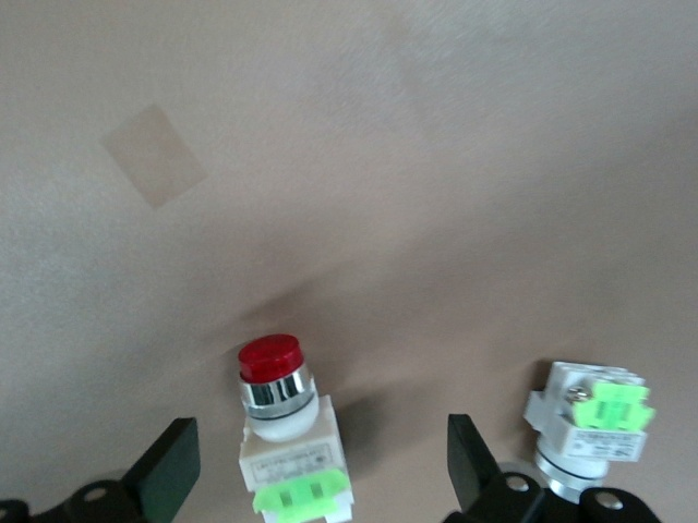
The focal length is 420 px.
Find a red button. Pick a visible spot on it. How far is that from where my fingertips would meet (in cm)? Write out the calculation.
Where the fingertips would meet: at (325, 425), depth ≈ 16.4 cm
Red button: at (267, 359), depth ≈ 15.0 cm
Forward = object depth - fingertip depth = 15.0 - 16.4 = -1.4 cm
Right of the fingertips ≈ -2.0 cm
Down from the fingertips ≈ -2.9 cm
Straight-line distance = sqrt(forward^2 + right^2 + down^2) = sqrt((-1.4)^2 + (-2.0)^2 + (-2.9)^2) = 3.8 cm
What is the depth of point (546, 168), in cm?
17.0
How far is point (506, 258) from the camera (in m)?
0.177
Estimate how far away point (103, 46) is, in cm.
13.7
